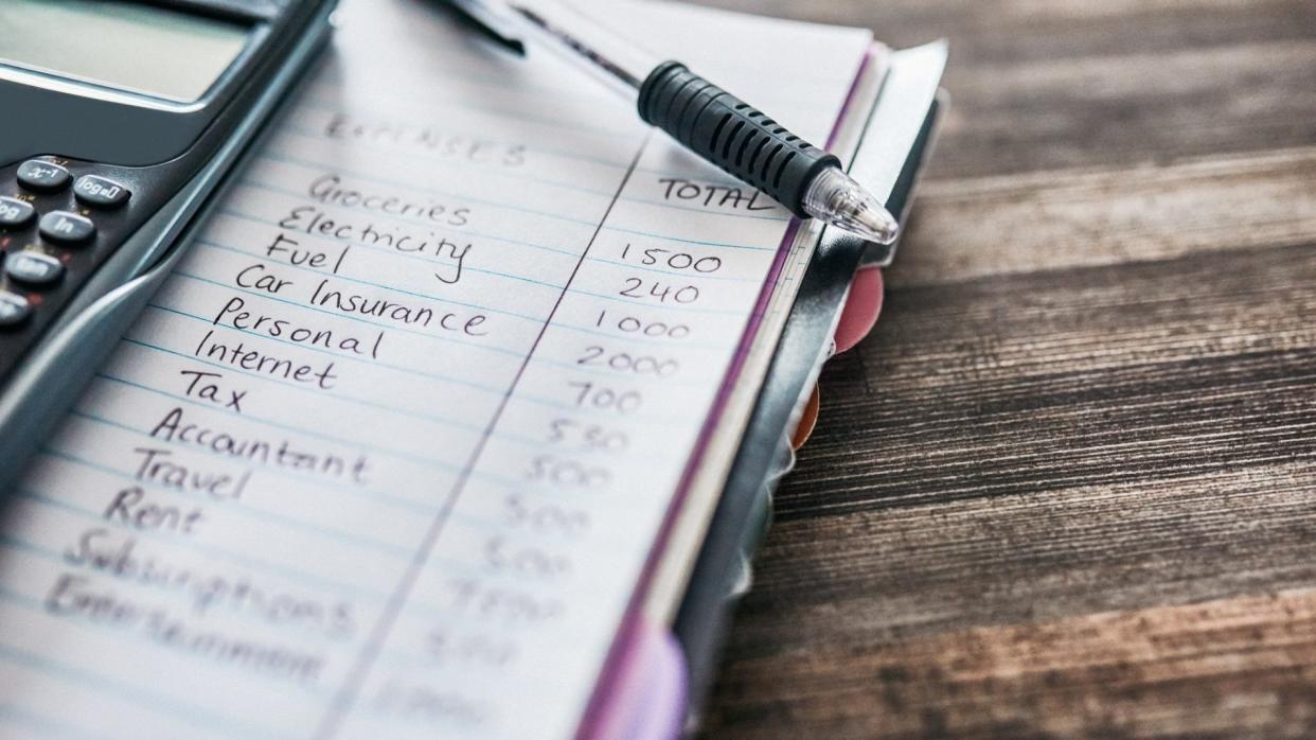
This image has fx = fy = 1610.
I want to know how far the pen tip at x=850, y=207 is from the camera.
The camera is 25.6 centimetres from the pen tip at x=850, y=207.
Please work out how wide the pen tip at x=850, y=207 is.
I'd say 0.8 centimetres.
